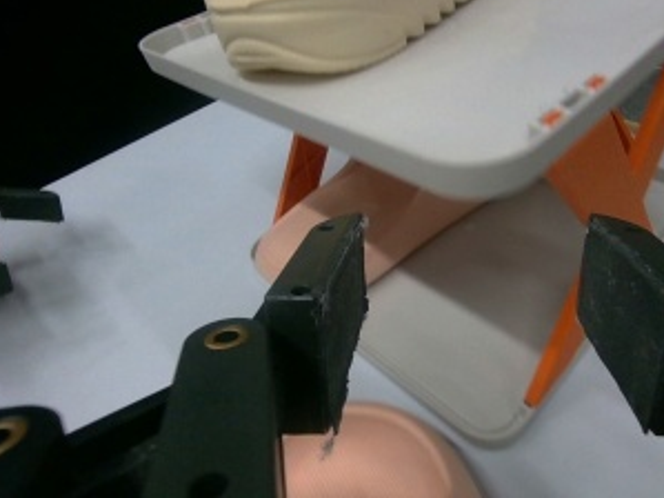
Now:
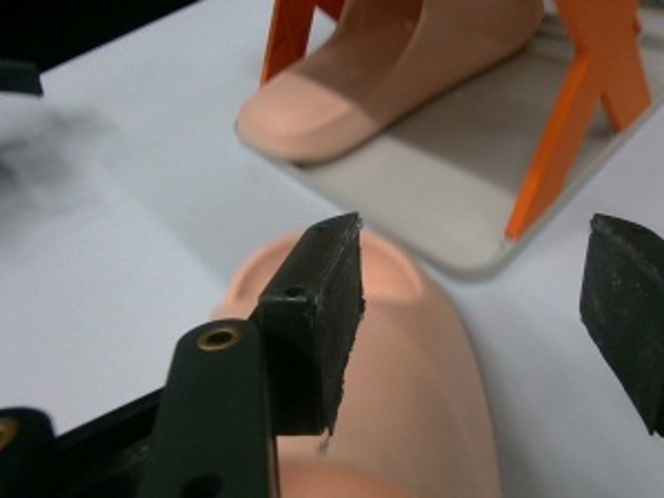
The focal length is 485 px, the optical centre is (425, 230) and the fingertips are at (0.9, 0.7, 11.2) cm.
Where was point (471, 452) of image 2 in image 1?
out of view
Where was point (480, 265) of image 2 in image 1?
[500, 434]
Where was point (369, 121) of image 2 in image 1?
[384, 258]
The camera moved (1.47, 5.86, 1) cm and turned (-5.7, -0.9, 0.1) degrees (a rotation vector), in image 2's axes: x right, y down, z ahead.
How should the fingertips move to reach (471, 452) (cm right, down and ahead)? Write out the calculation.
Same point in image 1: out of view, so can't triangulate
Estimated depth ≈ 15.2 cm
Right of the camera = (x − centre x) × depth / focal length = (471 − 425) × 15.2 / 485 = 1.4 cm
Down from the camera = (y − centre y) × depth / focal length = (452 − 230) × 15.2 / 485 = 7.0 cm
Offset = (right, down, depth) − fingertips = (1.4, 7.0, 15.2) − (0.9, 0.7, 11.2) = (0.5, 6.3, 4.0) cm
Between the fingers? no
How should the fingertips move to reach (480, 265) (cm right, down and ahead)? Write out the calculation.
Same point in image 1: (500, 434)
Lens distortion: small
Without the rotation = (500, 434) rotated by (5.7, 0.9, -0.1) degrees = (505, 380)
Disparity in y = 380 − 265 = 115 px
Pixels from centre = 380 − 230 = 150 px
Depth = (focal length × move down − pixels from centre × move ahead) / disparity = (485 × 5.86 − 150 × 1) / 115 = (2842.1 − 150) / 115 = 2692.1 / 115 = 23.4 cm
Right of the camera = (x − centre x) × depth / focal length = (480 − 425) × 23.4 / 485 = 2.7 cm
Down from the camera = (y − centre y) × depth / focal length = (265 − 230) × 23.4 / 485 = 1.7 cm
Offset = (right, down, depth) − fingertips = (2.7, 1.7, 23.4) − (0.9, 0.7, 11.2) = (1.8, 1.0, 12.2) cm
Between the fingers? no
